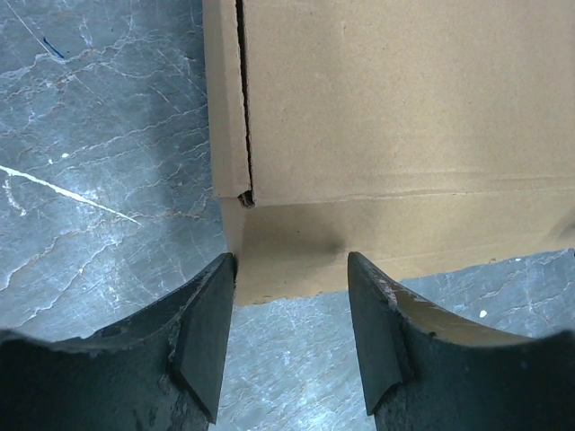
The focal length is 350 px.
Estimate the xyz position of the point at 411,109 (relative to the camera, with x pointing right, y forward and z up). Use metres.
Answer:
(0.049, 0.144, 0.043)

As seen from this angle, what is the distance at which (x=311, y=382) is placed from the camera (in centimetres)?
24.6

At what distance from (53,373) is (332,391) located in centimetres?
24.6

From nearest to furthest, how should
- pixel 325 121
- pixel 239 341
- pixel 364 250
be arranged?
pixel 325 121 → pixel 364 250 → pixel 239 341

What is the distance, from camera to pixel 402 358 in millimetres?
74

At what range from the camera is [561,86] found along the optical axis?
172 mm

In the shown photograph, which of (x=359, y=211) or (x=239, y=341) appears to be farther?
(x=239, y=341)

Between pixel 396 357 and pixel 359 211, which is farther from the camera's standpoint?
pixel 359 211

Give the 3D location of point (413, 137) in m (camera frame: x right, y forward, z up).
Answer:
(0.050, 0.146, 0.032)

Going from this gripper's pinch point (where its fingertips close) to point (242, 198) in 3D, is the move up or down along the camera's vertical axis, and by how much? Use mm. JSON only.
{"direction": "up", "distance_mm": 25}

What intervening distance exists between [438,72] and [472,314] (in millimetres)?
220

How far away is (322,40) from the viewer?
12.7cm

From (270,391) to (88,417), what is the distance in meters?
0.209

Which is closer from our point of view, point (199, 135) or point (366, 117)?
point (366, 117)

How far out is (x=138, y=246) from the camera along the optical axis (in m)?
0.191

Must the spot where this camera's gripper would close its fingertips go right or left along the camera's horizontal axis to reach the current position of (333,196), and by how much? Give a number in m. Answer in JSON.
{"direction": "right", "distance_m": 0.018}

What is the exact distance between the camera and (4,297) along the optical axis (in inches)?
6.86

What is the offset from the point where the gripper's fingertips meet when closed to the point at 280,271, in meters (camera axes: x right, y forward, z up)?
(-0.003, -0.002, -0.004)

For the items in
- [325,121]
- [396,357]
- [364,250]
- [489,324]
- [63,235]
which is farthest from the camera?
[489,324]

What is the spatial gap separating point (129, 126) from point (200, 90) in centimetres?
4.1

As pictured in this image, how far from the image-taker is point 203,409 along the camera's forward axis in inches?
3.71

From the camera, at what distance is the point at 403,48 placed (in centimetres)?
13.9

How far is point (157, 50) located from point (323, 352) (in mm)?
213

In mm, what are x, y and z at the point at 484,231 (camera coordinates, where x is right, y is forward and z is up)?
(98, 178, -8)

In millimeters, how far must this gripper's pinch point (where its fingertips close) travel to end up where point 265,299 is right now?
22

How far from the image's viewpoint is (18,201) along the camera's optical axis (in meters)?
0.169

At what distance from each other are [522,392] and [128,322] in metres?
0.076
